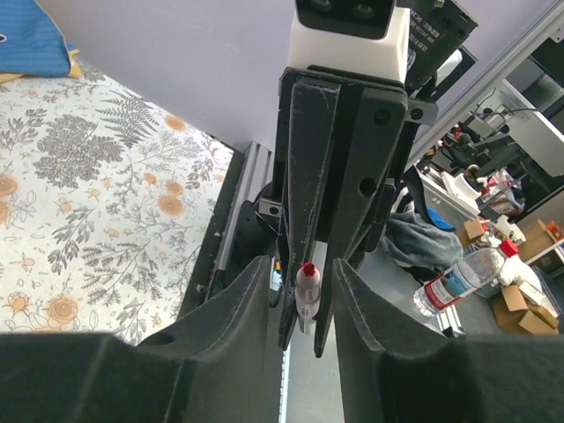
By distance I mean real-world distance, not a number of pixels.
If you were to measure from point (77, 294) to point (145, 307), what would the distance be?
0.07m

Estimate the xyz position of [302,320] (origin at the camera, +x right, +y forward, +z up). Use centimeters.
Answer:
(1.0, 16.8, -4.9)

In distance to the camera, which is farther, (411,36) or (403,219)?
(403,219)

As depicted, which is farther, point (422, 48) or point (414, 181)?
point (414, 181)

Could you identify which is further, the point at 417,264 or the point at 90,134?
the point at 417,264

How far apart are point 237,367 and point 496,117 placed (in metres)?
1.07

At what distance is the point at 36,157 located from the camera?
0.51m

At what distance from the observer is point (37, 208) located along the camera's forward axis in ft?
1.52

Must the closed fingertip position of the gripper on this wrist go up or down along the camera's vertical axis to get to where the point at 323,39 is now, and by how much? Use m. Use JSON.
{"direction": "up", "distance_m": 0.100}

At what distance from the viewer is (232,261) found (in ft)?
1.88

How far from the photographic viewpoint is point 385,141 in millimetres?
169

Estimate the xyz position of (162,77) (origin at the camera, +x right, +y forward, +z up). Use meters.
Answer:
(-0.233, 0.763, 0.263)

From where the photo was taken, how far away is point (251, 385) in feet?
0.29

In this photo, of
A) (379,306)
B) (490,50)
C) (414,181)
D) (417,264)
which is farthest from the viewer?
(414,181)

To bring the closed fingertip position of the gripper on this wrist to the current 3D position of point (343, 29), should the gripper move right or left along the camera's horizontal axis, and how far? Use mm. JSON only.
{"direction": "right", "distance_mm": 20}

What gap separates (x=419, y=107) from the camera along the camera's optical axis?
177 millimetres

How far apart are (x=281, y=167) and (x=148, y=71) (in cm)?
65.0

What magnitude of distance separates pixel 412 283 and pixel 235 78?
58.4 cm

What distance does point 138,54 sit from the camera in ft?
2.42

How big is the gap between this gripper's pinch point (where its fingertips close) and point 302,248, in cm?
2.5

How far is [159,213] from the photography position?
1.842 ft

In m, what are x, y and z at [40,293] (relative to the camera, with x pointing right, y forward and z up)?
(-0.247, 0.402, -0.084)

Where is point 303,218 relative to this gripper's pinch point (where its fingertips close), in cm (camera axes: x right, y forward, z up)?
(0.2, 2.7, 1.7)

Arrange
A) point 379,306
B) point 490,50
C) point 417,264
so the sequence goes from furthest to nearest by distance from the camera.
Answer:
point 417,264 → point 490,50 → point 379,306

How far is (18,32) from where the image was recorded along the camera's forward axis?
1.976 ft

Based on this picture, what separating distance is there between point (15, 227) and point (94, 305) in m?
0.12
